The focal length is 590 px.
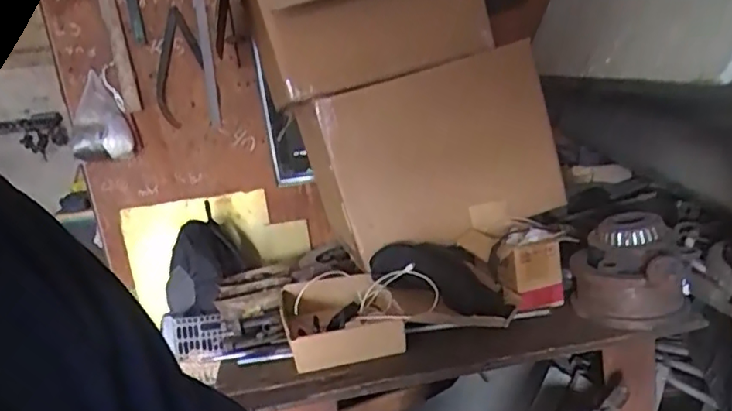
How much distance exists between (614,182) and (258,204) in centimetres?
111.8

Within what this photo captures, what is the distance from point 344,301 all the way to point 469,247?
31.6 cm

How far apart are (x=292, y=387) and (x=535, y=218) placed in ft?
2.277

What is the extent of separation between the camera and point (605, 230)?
1114 millimetres

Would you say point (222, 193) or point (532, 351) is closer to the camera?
point (532, 351)

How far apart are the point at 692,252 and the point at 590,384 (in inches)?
14.26

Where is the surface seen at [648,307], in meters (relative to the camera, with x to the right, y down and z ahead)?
(0.516, 0.187, 1.056)

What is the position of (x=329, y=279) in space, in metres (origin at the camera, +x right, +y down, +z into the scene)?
(-0.082, 0.166, 1.338)

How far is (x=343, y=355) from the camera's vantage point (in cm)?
109.3

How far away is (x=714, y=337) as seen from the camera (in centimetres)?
134.0

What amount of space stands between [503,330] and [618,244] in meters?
0.277

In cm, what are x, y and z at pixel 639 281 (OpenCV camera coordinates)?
(50.2, 13.9, 106.2)

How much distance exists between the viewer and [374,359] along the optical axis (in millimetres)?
1075

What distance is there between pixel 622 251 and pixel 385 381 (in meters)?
0.506

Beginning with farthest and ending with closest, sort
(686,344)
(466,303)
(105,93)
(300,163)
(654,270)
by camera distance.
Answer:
1. (300,163)
2. (105,93)
3. (686,344)
4. (466,303)
5. (654,270)

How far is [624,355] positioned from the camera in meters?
1.125

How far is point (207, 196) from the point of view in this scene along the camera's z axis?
1945 millimetres

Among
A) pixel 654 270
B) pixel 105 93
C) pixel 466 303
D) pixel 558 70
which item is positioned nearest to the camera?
pixel 654 270

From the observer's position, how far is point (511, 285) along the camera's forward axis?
1201 mm

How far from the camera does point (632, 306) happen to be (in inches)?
42.22

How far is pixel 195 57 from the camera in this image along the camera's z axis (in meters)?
1.771

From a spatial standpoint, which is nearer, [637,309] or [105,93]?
[637,309]

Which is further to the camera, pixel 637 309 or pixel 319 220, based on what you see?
pixel 319 220
